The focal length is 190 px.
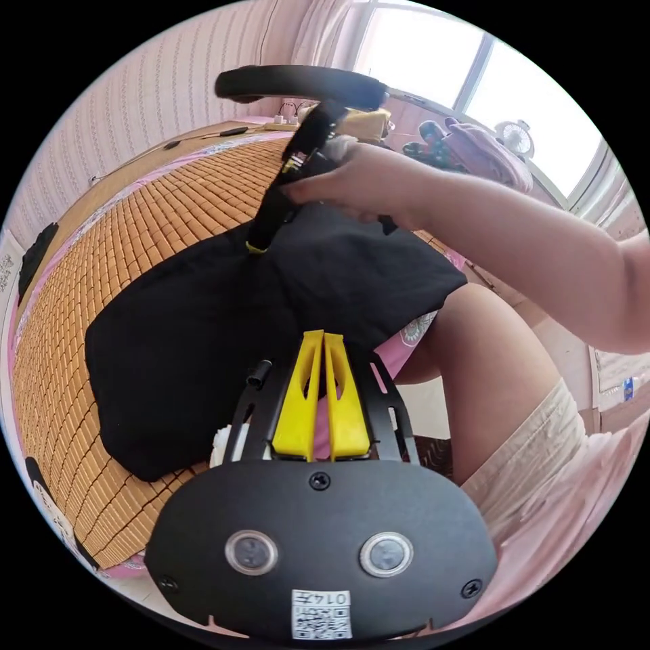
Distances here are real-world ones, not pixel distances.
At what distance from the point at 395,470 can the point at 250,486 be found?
43mm

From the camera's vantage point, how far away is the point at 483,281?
140.1cm

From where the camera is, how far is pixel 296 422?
69mm

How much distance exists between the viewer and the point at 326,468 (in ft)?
0.16

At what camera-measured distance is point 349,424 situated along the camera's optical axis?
2.71 inches

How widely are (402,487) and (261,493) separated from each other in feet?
0.13

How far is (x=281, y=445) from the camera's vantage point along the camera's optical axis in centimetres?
6.0

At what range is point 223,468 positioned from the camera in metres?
0.04

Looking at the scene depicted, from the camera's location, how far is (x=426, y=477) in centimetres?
4.4

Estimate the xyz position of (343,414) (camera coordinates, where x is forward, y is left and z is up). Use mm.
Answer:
(73, -7, -34)

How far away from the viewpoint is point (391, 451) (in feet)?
0.19

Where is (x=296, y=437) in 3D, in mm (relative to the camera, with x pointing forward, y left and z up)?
(63, 11, -39)

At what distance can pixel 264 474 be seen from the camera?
4.5 centimetres
